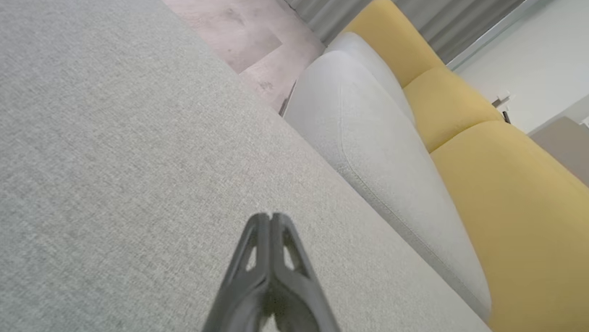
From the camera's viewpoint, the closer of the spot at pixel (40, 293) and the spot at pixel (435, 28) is the spot at pixel (40, 293).
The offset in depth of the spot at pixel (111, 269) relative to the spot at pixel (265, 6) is -2.49 m.
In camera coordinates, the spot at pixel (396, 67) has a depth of 2.73 m.
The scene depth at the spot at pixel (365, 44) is 2.44 m.
